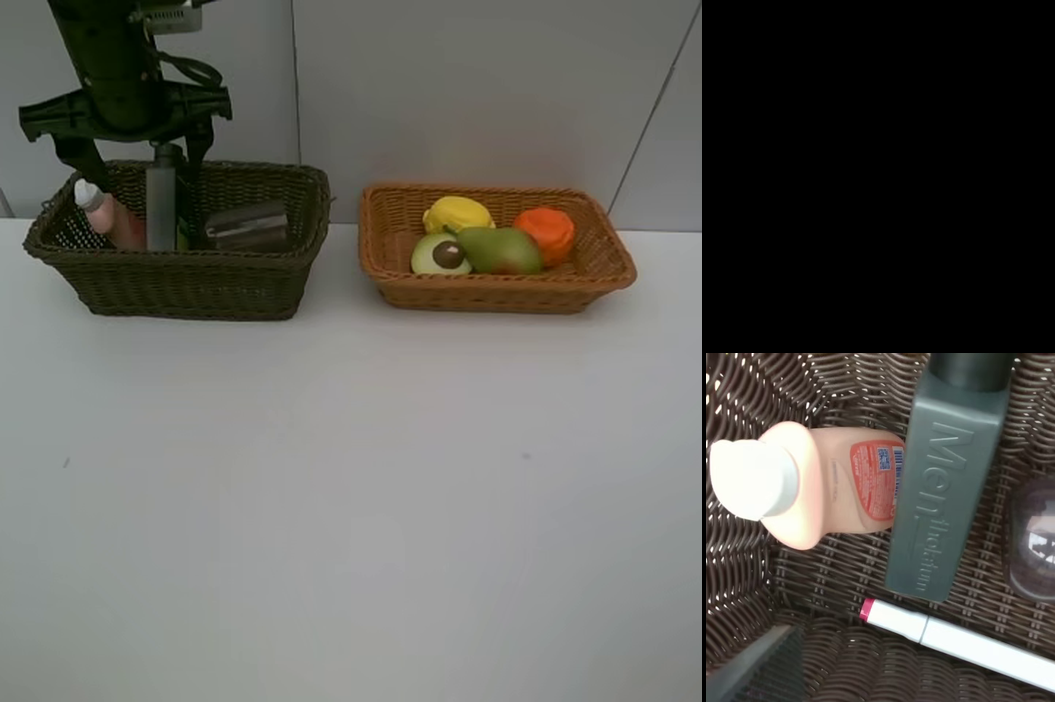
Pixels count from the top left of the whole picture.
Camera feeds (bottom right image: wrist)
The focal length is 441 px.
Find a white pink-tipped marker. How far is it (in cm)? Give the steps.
Location: (973, 647)
Endpoints: (970, 661), (979, 634)
Size in the image = sqrt((979 - 970)**2 + (661 - 634)**2) = 28 px
True size ~ 1.6 cm
Distance from the camera = focal length * true size / size in the image = 441 * 1.6 / 28 = 25.2 cm
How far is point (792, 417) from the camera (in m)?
0.255
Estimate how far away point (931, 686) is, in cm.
22.8
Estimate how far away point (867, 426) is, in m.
0.262
